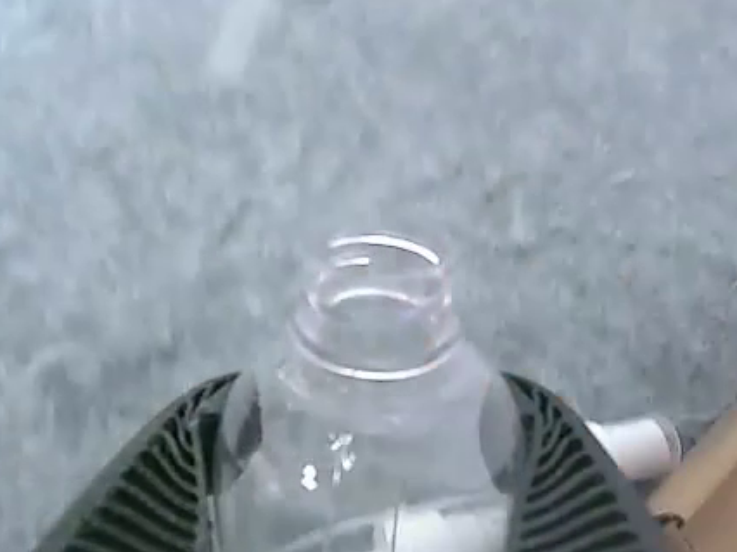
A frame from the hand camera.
The distance between the lens and the surface at (47, 142) is 296 mm.
The estimated depth of the surface at (38, 464) from the camera is 237 mm.
The distance from the surface at (199, 364) to the surface at (277, 196) is 77 mm.
The distance between the lens and the surface at (199, 364) is 260 mm.
The surface at (277, 196) lies at roughly 304 mm from the camera.
The photo places the surface at (102, 137) at a depth of 302 mm.
The surface at (220, 260) sits 284 mm from the camera.
The camera is separated from the surface at (187, 92) by 322 mm.
